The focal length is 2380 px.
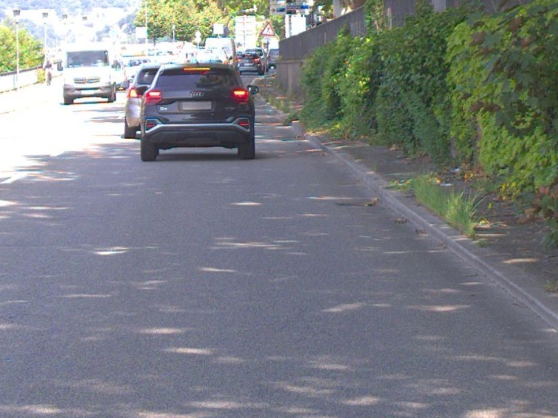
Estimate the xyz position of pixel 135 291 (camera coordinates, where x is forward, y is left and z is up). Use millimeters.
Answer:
(15813, 949, -542)

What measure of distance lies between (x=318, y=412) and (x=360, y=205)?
50.0 ft

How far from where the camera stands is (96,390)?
36.1ft

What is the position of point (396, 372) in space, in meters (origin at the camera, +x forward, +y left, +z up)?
(11.59, -0.57, -0.79)

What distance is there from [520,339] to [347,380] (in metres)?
1.97

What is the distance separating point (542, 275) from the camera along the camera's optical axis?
1566 centimetres

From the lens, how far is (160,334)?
13254mm

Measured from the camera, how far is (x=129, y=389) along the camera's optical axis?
11.0m

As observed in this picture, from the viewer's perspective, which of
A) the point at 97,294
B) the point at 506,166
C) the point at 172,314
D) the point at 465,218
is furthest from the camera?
the point at 506,166

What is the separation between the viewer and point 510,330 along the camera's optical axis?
13.3 meters

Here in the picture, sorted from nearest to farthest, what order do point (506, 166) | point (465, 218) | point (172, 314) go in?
point (172, 314)
point (465, 218)
point (506, 166)

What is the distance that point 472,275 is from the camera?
16.9 metres

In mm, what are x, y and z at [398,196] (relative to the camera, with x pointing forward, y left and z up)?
(27003, -1355, 136)

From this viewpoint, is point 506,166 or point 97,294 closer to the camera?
point 97,294

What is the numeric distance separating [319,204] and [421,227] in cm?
407

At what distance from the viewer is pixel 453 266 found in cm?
1761

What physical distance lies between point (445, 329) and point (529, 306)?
45.3 inches

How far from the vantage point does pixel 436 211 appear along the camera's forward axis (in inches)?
890

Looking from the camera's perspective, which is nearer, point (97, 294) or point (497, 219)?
point (97, 294)

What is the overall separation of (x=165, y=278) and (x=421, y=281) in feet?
5.95

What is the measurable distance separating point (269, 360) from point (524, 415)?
217 centimetres

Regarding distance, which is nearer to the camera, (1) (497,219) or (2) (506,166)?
(1) (497,219)

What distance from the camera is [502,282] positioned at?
16299mm
